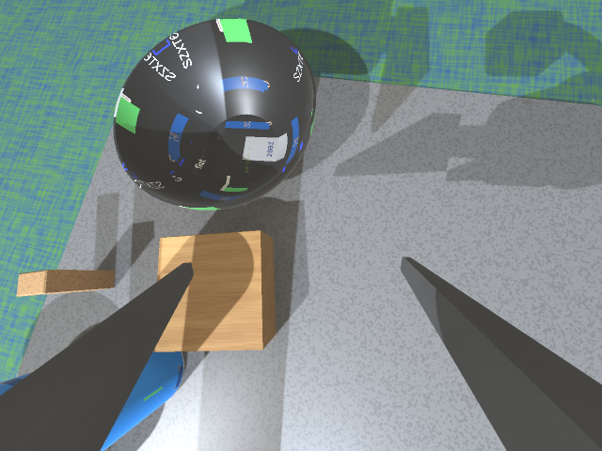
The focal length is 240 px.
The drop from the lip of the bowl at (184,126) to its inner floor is 5.7 centimetres.
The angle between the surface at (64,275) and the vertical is 0 deg.
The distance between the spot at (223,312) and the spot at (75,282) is 11.9 centimetres.
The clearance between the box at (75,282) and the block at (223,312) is 6.8 centimetres.
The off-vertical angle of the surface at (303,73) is 12 deg.
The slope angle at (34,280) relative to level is 0 deg.
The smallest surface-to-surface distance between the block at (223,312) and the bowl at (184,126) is 1.6 centimetres.
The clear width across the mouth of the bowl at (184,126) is 13.7 centimetres.
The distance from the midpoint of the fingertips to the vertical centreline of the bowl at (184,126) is 12.2 centimetres.
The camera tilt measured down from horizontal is 77 deg.
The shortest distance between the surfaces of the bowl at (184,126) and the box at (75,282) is 8.5 centimetres.
